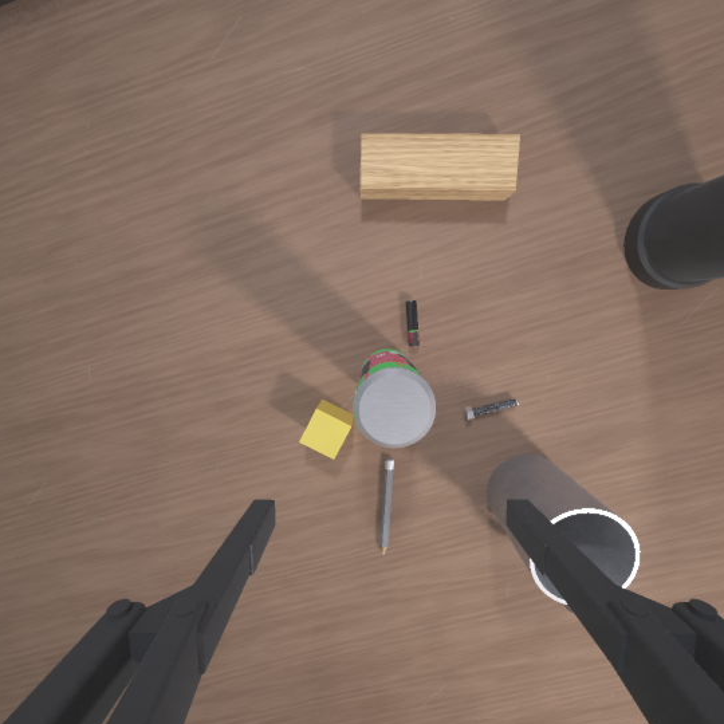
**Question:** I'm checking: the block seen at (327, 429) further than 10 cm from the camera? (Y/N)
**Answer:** Y

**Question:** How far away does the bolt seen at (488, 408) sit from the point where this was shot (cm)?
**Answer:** 34.0

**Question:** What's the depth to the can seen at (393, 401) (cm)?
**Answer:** 21.5

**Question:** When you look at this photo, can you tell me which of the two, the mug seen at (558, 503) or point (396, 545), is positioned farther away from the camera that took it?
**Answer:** point (396, 545)

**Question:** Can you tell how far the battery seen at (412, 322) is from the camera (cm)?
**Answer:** 33.0

